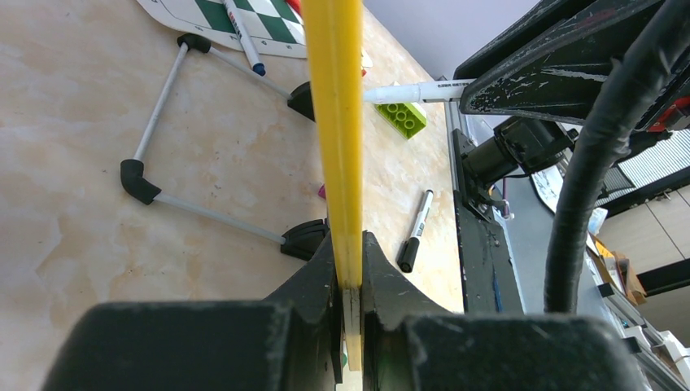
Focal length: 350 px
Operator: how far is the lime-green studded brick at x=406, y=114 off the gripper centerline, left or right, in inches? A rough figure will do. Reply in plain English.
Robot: The side-to-side move that centers the gripper on the lime-green studded brick at x=406, y=114 is 3 inches to the right.
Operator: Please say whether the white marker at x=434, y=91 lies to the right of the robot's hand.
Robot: yes
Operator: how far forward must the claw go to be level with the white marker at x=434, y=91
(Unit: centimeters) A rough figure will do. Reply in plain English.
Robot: Projected onto the approach axis, the distance from the fingertips to the white marker at x=434, y=91 comes to 7 centimeters.
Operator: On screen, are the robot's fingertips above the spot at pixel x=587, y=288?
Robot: Yes.
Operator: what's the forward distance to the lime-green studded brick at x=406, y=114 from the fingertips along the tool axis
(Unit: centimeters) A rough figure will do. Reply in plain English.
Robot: Only counting the approach direction, the lime-green studded brick at x=406, y=114 is forward of the fingertip plane by 30 centimeters.
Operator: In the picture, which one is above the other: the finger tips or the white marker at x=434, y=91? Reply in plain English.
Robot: In the picture, the white marker at x=434, y=91 is above the finger tips.
